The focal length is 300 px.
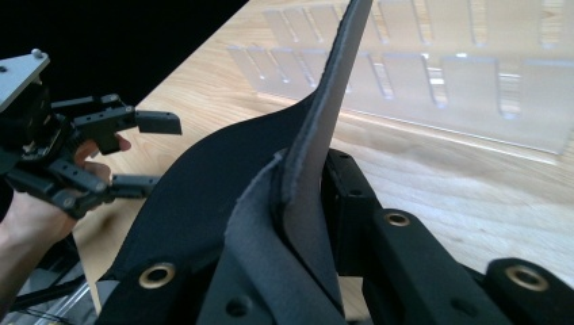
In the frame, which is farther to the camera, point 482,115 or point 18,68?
point 18,68

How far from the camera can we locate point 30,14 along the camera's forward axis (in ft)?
2.13

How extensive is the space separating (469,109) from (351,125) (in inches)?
3.80

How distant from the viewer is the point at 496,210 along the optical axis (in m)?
0.17

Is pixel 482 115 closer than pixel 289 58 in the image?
Yes

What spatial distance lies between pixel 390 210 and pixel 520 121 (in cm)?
15.3

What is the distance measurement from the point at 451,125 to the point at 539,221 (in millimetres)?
81

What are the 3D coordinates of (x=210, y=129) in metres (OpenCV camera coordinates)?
(-0.095, -0.041, 0.369)

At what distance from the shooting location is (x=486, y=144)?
199 mm

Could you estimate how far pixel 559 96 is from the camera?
149mm

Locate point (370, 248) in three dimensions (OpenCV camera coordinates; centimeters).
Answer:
(2.1, 2.2, 7.3)

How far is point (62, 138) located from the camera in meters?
0.23

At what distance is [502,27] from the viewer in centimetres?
20.7

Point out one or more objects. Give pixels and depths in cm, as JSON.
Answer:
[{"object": "tray", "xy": [439, 81], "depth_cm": 18.6}]

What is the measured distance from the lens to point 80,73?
0.74 m

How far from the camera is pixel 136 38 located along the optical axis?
785mm

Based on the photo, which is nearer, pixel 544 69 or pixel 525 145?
pixel 544 69

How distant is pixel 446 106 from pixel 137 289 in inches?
8.23
